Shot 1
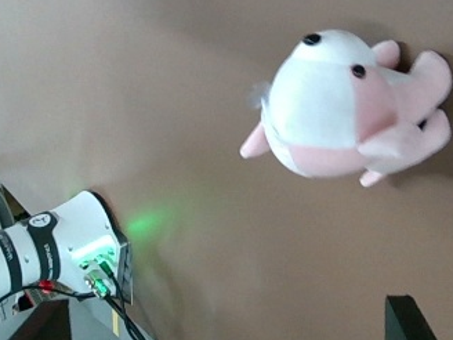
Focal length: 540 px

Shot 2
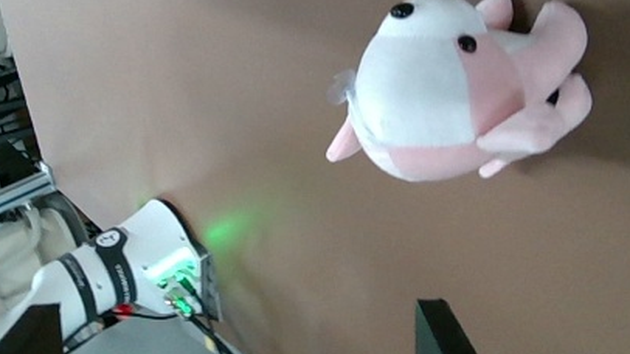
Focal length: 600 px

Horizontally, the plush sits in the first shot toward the right.
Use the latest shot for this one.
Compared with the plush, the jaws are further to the left in the image.
